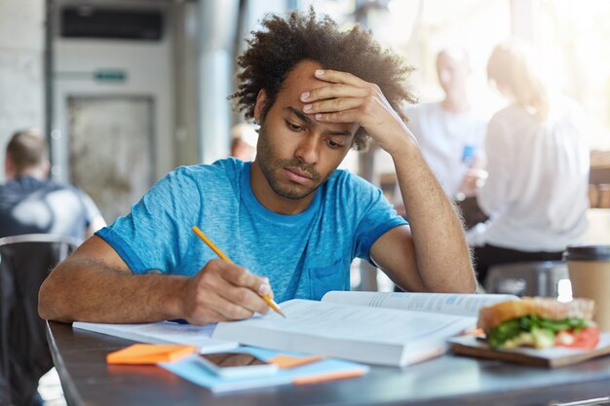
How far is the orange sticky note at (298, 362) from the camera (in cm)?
83.7
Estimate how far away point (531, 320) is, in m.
0.877
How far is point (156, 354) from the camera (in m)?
0.884
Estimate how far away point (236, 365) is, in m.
0.812
